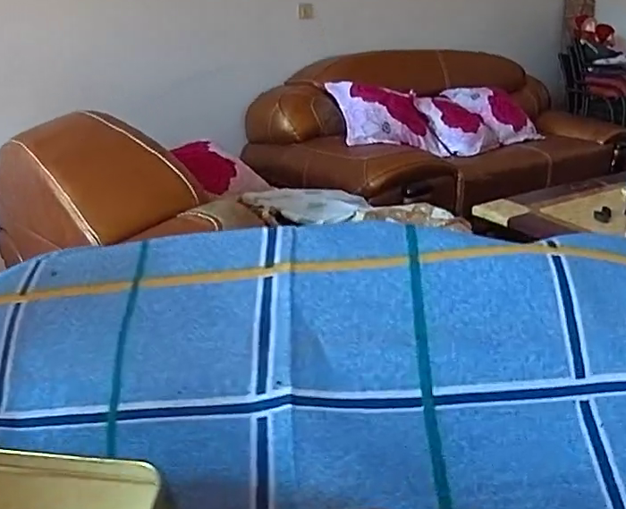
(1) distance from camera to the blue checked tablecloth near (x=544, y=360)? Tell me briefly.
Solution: 24.3 cm, roughly.
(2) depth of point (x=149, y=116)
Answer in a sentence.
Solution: The camera is 237.9 cm from point (x=149, y=116).
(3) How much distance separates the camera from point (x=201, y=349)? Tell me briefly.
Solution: Estimated at 26.8 cm.
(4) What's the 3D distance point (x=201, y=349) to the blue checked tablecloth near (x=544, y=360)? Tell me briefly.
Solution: About 16.9 cm apart.
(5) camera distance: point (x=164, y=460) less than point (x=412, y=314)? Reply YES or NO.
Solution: YES.
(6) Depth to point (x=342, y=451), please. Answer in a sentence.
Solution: The camera is 22.2 cm from point (x=342, y=451).
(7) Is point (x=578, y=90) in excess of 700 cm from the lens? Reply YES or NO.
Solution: NO.
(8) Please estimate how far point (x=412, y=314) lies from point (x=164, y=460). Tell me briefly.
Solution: 13.8 cm or so.
